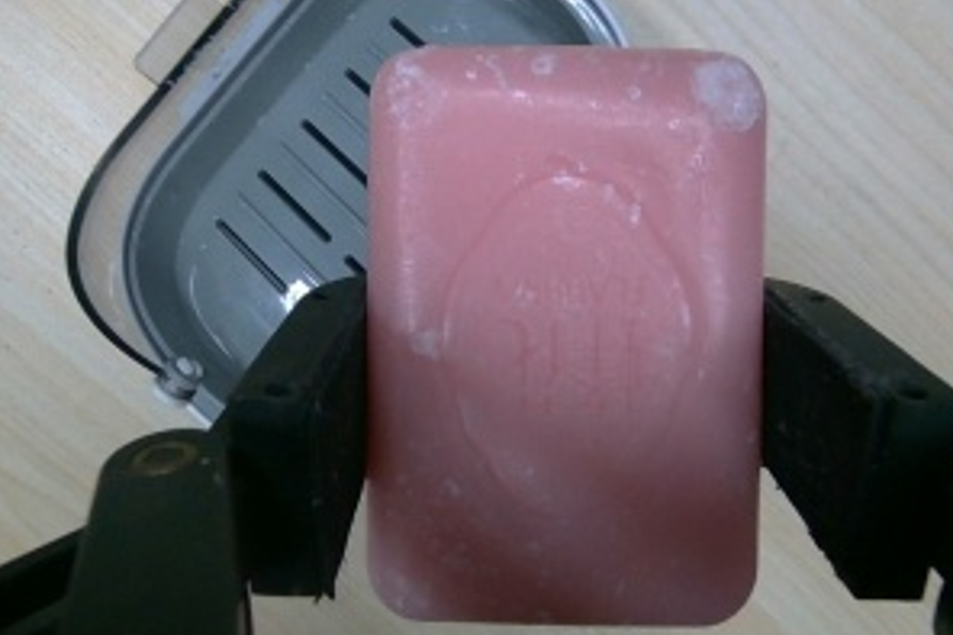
Q: Straight-line distance, the pink soap bar located at 568,224 to the grey soap dish located at 217,227? Reply in plain English.
A: Around 12.1 centimeters.
Q: will need to grip the pink soap bar located at 568,224, how wide is it
Reply in plain English.
A: It's about 4.9 centimeters across.
Q: Depth reading at the pink soap bar located at 568,224? Reply in plain English.
A: Somewhere near 8.5 centimeters.
Q: So how long's the pink soap bar located at 568,224? Reply in plain English.
A: It comes to about 7.2 centimeters.
